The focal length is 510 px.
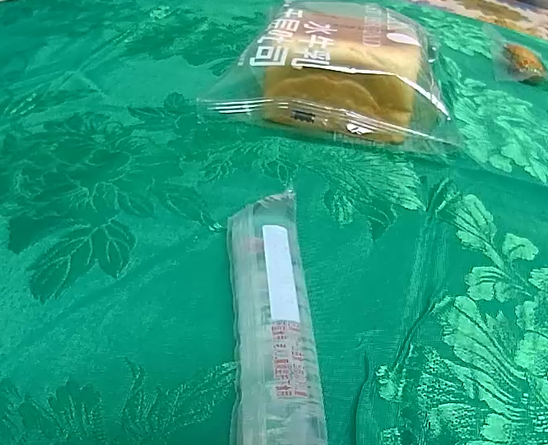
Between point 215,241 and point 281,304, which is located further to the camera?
point 215,241

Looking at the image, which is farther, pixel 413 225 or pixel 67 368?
pixel 413 225

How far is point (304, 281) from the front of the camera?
0.17 meters

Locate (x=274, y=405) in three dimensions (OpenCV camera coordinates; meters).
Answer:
(0.000, 0.048, 0.127)

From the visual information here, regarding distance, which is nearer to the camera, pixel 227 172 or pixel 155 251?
pixel 155 251

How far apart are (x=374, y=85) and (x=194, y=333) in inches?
5.54

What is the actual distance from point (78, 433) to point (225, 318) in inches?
2.19

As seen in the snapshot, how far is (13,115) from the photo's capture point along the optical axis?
0.893 feet

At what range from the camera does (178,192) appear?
20.4 centimetres

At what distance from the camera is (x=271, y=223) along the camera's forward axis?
7.38 inches

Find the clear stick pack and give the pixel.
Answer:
(285,414)

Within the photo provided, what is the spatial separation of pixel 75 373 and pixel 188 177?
0.338ft

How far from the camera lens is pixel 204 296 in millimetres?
159

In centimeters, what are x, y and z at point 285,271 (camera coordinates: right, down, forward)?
(0.4, 1.6, 16.8)

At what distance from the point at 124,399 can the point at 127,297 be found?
0.128ft

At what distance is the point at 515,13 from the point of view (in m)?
0.91

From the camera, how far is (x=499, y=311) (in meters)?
0.16

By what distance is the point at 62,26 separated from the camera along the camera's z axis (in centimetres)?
42.4
